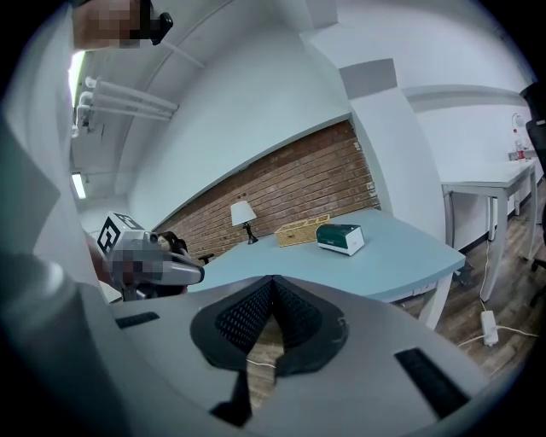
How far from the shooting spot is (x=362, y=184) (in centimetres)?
83.9

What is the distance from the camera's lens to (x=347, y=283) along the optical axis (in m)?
0.266

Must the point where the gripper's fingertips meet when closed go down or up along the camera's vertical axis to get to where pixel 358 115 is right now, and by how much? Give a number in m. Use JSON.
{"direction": "up", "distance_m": 0.681}

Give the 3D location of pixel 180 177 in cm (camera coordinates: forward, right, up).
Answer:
(139.8, -119.2, 49.8)

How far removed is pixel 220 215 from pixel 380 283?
4.832ft

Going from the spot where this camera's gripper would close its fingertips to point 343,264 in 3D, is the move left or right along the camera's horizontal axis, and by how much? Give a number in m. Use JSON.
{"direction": "right", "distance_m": 0.215}

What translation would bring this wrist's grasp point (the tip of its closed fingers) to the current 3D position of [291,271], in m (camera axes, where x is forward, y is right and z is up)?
(0.318, 0.066, -0.140)

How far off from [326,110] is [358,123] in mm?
239

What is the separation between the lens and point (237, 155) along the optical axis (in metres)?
1.034

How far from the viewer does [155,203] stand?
183.5cm

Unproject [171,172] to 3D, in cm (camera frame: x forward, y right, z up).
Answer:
(147.4, -143.9, 60.6)

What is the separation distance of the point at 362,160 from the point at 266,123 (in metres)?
0.781

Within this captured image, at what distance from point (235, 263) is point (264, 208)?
0.599 metres

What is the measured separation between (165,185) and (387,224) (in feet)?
8.022

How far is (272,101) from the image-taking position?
2.719ft

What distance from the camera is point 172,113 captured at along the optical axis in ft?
4.211

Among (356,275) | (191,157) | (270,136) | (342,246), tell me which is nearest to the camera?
(356,275)

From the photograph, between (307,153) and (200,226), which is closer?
(307,153)

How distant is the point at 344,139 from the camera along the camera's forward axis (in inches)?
32.32

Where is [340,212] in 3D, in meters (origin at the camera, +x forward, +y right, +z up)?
(0.934, 0.514, 0.032)

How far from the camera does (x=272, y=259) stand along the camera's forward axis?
0.600 m

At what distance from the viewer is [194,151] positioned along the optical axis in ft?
4.044

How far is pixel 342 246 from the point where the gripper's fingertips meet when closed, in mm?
358

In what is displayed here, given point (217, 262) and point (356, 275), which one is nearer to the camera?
point (356, 275)

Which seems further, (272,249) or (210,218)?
(210,218)

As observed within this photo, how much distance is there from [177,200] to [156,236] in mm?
1718

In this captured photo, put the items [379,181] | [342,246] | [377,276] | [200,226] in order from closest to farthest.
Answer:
1. [377,276]
2. [342,246]
3. [379,181]
4. [200,226]
